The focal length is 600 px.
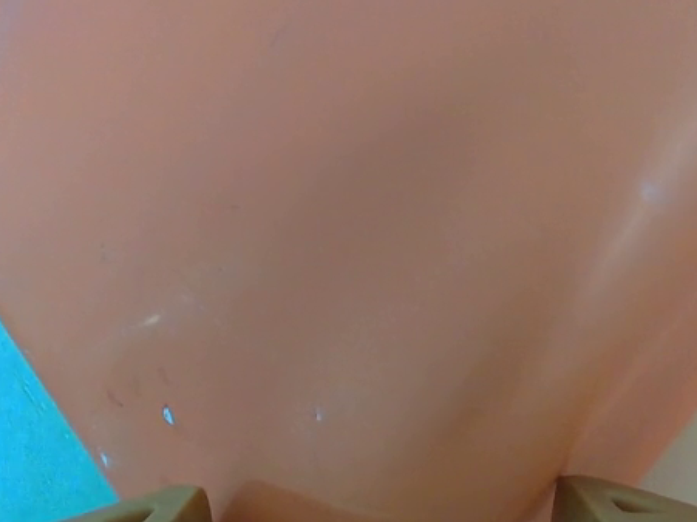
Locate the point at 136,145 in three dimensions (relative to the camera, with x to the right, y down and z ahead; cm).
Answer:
(-4.2, -2.3, 12.1)

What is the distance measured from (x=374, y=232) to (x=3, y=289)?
0.296 feet

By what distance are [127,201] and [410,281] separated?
62 mm

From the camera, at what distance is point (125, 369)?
0.114 m

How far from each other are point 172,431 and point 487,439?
0.056 m

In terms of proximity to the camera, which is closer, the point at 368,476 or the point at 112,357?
the point at 368,476

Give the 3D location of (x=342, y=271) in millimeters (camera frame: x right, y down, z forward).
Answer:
(-1, 2, 96)

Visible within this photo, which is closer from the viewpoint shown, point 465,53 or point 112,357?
point 465,53

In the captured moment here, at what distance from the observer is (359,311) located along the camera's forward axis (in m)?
0.094

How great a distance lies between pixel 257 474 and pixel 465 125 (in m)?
0.064

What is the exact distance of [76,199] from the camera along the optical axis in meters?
0.127

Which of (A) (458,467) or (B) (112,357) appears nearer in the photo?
(A) (458,467)

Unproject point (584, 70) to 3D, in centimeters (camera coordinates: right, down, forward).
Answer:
(3.4, -2.7, 8.6)

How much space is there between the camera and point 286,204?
0.338 feet

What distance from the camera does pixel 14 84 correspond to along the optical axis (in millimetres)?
141

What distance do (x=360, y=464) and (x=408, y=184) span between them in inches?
1.69

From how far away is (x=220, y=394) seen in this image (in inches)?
4.04

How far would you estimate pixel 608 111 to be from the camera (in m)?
0.084

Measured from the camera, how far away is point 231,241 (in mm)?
107

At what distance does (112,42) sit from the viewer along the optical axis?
5.03 inches
